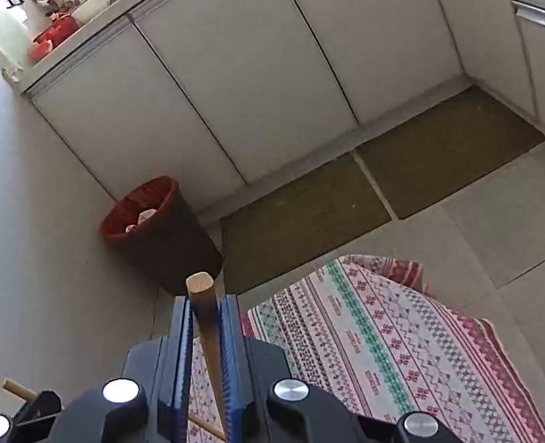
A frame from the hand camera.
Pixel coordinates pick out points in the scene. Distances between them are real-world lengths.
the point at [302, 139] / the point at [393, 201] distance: 35.0 cm.
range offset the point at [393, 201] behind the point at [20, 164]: 18.2 cm.
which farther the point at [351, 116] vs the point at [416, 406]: The point at [351, 116].
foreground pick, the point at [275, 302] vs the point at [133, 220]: The point at [275, 302].
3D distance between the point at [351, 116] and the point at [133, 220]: 73.3 cm.
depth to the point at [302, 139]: 125.8 cm.
